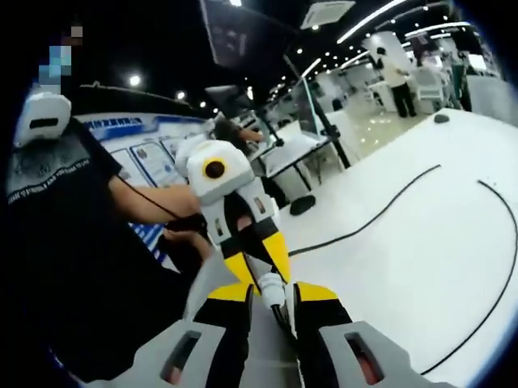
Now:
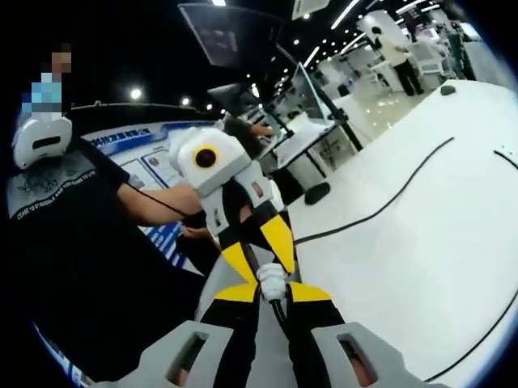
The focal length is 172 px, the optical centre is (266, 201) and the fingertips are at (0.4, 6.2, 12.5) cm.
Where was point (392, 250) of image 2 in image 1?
[371, 266]
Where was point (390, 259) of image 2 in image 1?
[368, 274]
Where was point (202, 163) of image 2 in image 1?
[211, 174]
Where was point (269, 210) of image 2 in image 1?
[270, 226]
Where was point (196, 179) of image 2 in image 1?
[202, 187]
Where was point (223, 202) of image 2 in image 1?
[225, 212]
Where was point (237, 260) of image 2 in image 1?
[239, 269]
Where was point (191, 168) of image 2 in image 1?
[199, 177]
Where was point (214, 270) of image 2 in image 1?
[201, 272]
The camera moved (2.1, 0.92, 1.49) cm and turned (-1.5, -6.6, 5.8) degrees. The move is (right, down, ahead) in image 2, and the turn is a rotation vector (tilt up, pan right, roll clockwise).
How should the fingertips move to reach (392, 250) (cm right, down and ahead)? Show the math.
Match in image 1: (371, 266)
Lens distortion: too large to triangulate
Estimated depth ≈ 23.3 cm
Right of the camera ≈ 22.2 cm
Down from the camera ≈ 8.6 cm
Offset = (right, down, depth) − fingertips = (22.2, 8.6, 23.3) − (0.4, 6.2, 12.5) = (21.8, 2.4, 10.8) cm
Would closing now pinch that exact spot? no
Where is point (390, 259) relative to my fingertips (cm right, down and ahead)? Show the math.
Match in image 1: (368, 274)
Lens distortion: too large to triangulate
Estimated depth ≈ 22.5 cm
Right of the camera ≈ 21.2 cm
Down from the camera ≈ 9.8 cm
Offset = (right, down, depth) − fingertips = (21.2, 9.8, 22.5) − (0.4, 6.2, 12.5) = (20.8, 3.6, 10.0) cm
Would closing now pinch that exact spot? no
